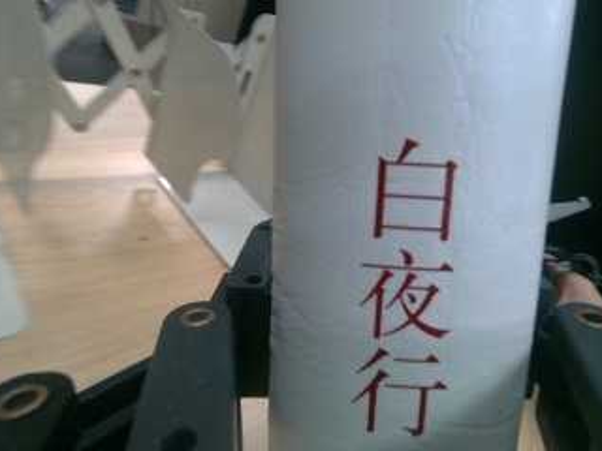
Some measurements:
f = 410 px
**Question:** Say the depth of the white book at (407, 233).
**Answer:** 6.1 centimeters

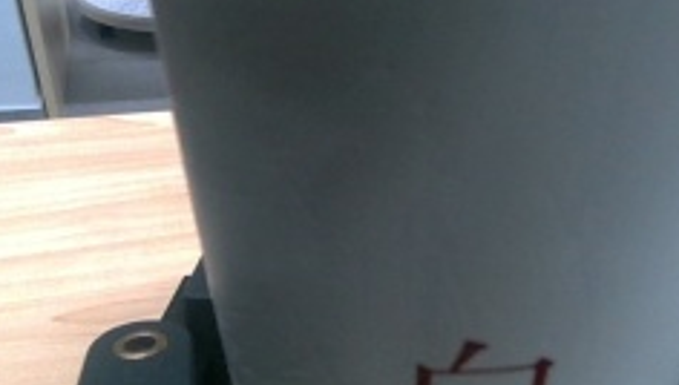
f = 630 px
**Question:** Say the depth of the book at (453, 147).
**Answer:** 4.4 centimeters

